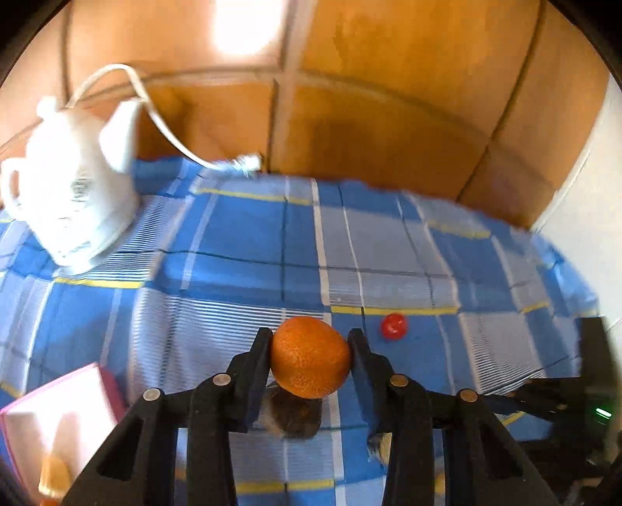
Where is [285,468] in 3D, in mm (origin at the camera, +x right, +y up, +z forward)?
(-17, -144, 131)

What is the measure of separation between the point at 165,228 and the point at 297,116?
0.766 ft

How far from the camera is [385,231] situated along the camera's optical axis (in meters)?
0.31

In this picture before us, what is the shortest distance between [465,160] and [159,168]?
54.1cm

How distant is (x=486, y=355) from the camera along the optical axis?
0.720 ft

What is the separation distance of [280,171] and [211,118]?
0.14 meters

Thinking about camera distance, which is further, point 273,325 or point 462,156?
point 462,156

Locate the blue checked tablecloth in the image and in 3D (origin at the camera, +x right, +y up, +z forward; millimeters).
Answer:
(249, 241), at (-64, 32, 249)

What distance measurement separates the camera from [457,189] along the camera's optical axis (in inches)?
15.78

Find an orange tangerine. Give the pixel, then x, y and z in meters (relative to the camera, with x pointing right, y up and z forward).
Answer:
[309,358], at (0.000, -0.035, 0.093)

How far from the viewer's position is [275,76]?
0.24 m

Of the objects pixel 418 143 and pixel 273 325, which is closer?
pixel 273 325

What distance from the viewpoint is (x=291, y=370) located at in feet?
0.30

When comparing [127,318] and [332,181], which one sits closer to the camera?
[127,318]

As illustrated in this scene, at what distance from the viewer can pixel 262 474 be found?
120mm

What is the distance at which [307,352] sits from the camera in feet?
0.31

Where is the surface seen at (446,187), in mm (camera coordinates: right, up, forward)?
(273, 168, 396)

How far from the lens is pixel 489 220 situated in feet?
1.40

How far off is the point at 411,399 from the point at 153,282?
8.60 inches

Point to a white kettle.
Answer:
[74, 187]

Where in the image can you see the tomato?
[395, 326]
